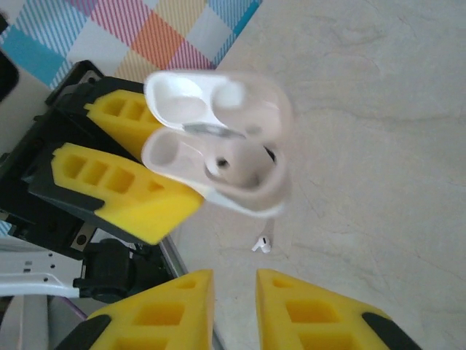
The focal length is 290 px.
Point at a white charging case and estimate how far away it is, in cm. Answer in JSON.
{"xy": [211, 111], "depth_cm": 9.9}
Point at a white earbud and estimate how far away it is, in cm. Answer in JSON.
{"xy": [263, 243], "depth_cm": 39.1}
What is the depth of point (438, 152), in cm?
30.1
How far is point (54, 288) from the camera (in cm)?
39.5
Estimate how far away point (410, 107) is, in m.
0.335
